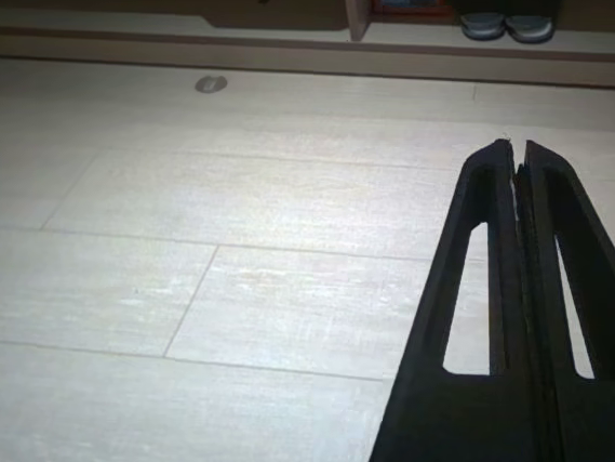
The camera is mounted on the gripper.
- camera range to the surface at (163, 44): 140 cm
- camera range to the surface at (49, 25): 147 cm
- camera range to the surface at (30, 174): 126 cm
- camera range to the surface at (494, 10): 123 cm
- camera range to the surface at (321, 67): 134 cm
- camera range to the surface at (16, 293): 107 cm
